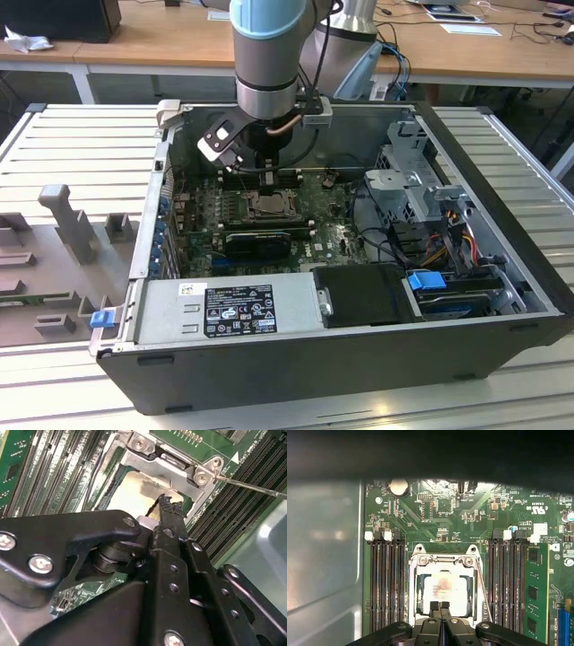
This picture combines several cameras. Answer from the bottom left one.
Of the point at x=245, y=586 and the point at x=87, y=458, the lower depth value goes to the point at x=245, y=586.
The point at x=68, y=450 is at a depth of 15.4 cm.
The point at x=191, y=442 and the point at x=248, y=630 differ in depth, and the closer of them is the point at x=248, y=630.
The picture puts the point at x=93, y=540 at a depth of 9.5 cm.
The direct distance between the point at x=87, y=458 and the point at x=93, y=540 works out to 8.2 cm.
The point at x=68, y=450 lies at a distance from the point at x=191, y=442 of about 7.4 cm.
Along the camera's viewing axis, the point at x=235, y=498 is 18.1 cm out.
